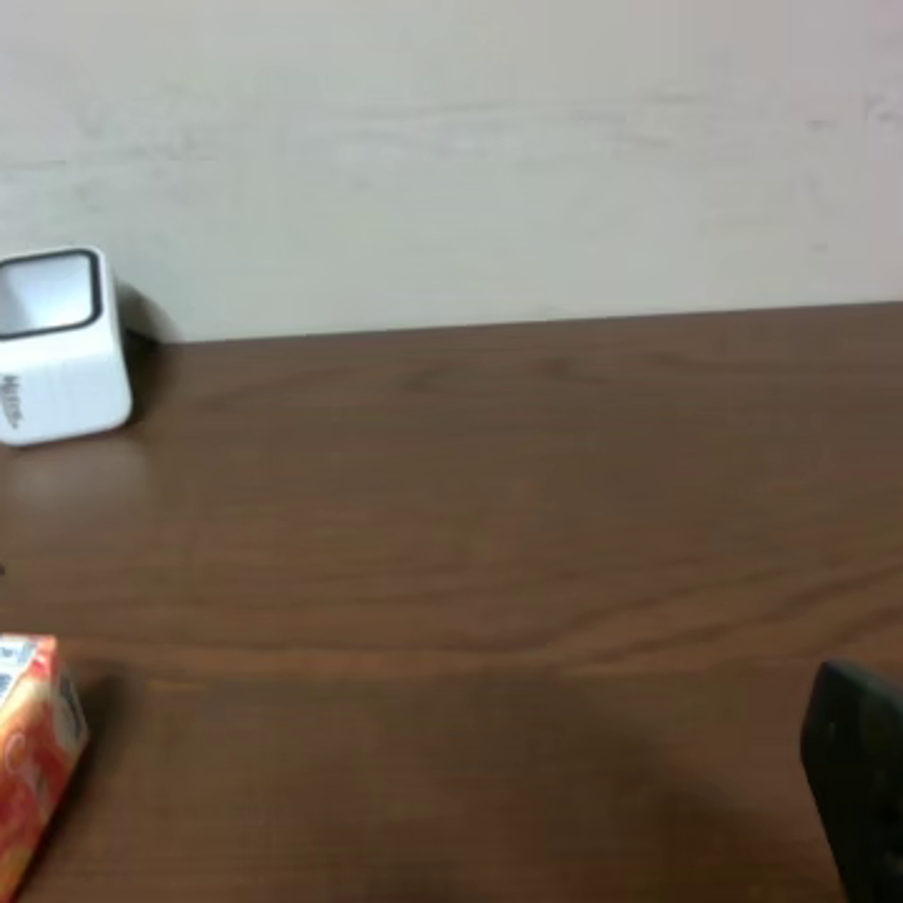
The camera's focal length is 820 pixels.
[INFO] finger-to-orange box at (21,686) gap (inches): 7.9
